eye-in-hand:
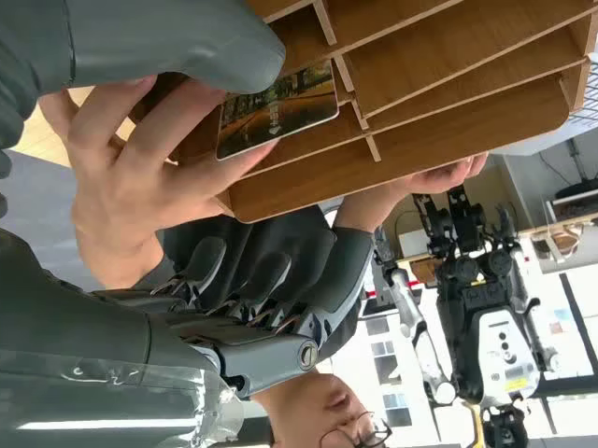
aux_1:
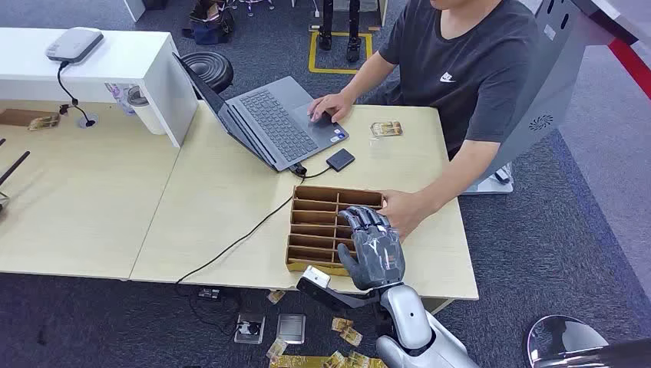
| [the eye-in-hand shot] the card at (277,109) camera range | 0.17 m. |
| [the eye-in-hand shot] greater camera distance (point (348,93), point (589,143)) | Point (589,143). |
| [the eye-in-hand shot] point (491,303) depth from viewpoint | 1.89 m. |
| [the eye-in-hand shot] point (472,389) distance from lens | 1.79 m. |
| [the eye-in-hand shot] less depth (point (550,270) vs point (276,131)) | Point (276,131). |
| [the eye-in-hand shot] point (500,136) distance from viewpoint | 0.21 m. |
